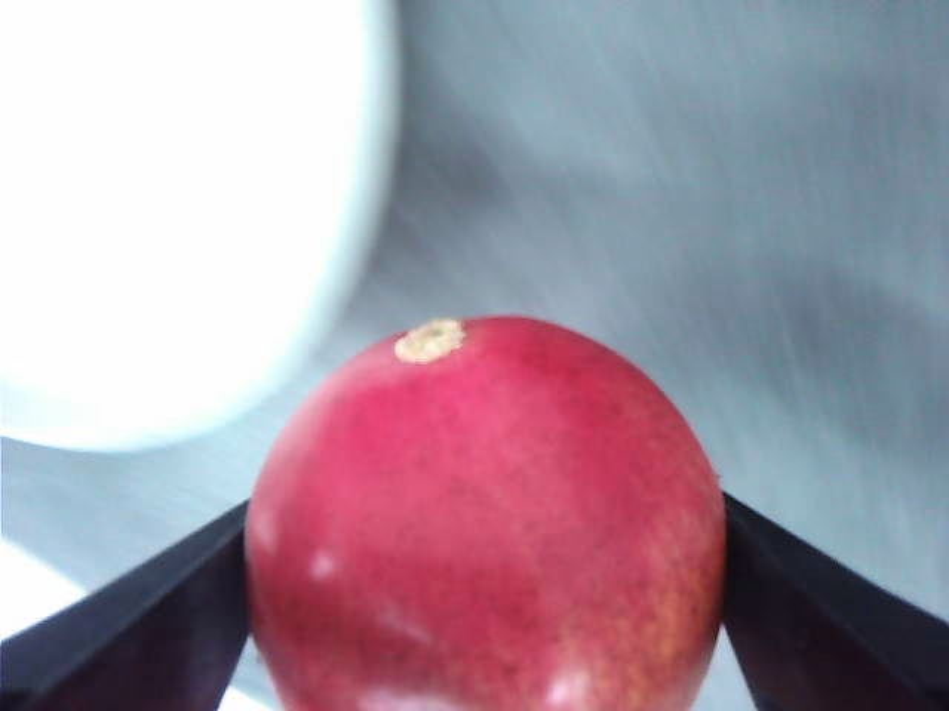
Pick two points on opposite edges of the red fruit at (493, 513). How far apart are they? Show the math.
Real span ≈ 6.6 cm
Opposite edges: (249, 513), (722, 513)
Apparent span = 722 - 249 = 473 px
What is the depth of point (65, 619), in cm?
8.3
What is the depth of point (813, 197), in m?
0.154
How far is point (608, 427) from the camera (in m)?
0.087
